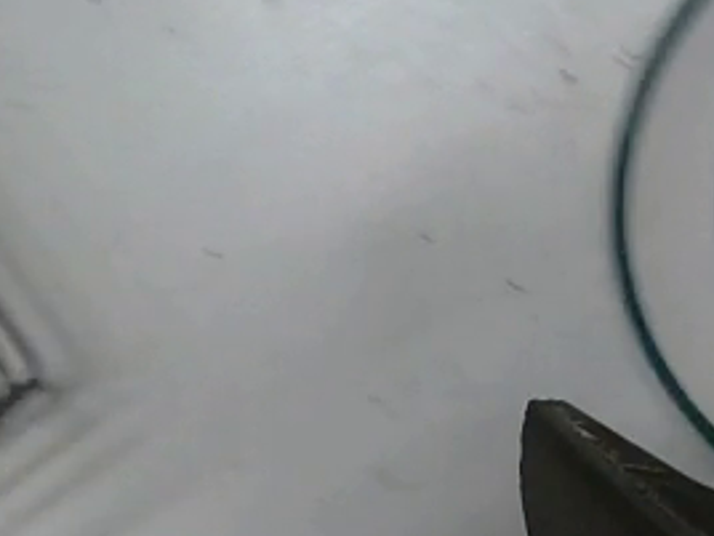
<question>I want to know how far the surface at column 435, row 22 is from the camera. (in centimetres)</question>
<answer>Its depth is about 31.6cm.</answer>
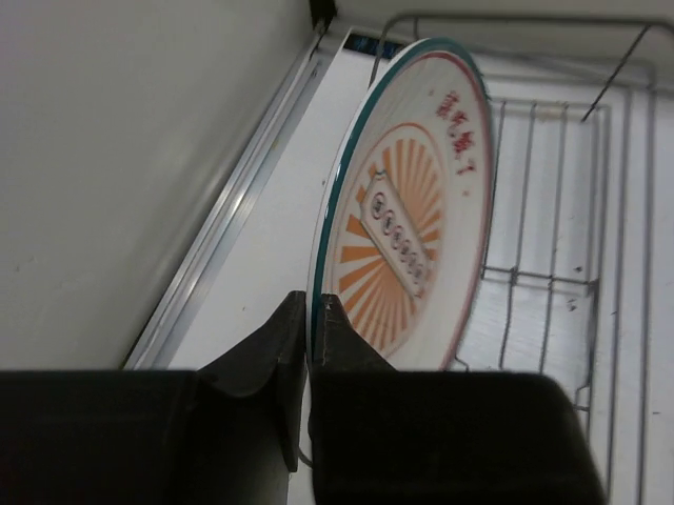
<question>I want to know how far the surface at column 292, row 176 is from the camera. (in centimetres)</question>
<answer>Its depth is about 49.0cm.</answer>
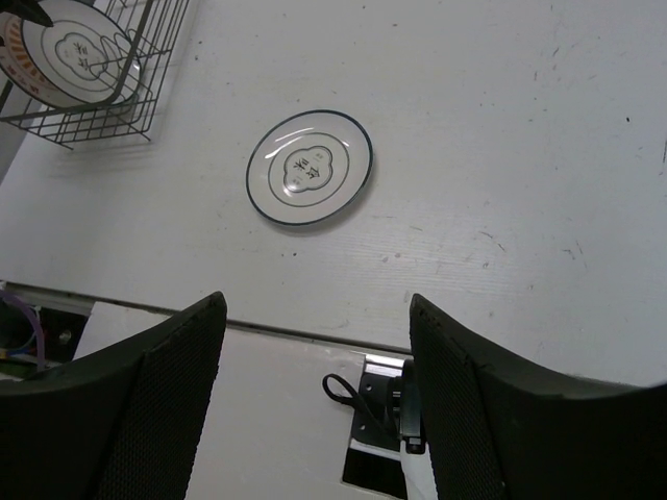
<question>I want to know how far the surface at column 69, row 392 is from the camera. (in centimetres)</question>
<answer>Its depth is about 6.0cm.</answer>
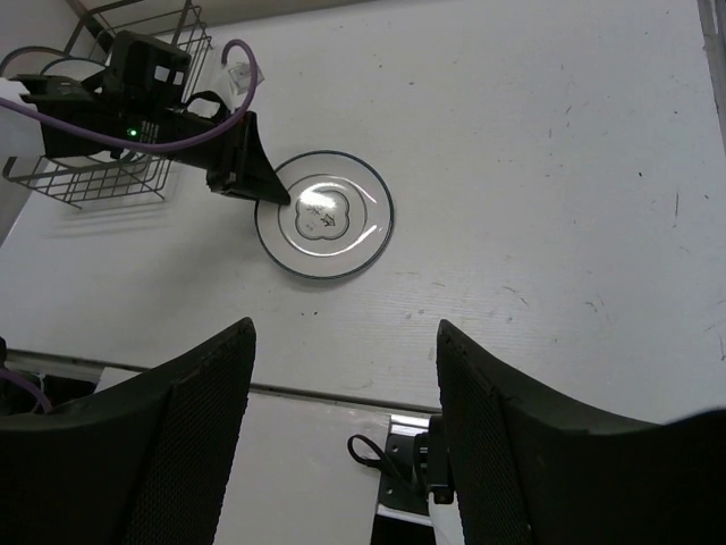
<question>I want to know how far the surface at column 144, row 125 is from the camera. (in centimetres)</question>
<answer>Its depth is about 46.7cm.</answer>
